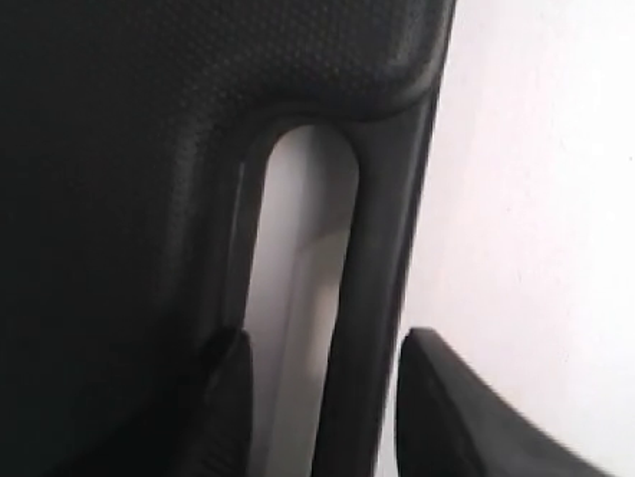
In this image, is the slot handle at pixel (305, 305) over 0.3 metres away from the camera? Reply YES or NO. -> NO
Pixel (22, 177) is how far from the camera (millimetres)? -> 141 millimetres
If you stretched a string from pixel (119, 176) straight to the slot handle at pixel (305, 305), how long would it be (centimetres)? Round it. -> 7 centimetres
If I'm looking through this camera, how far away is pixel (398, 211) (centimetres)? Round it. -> 15 centimetres
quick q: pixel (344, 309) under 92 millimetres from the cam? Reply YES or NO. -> NO
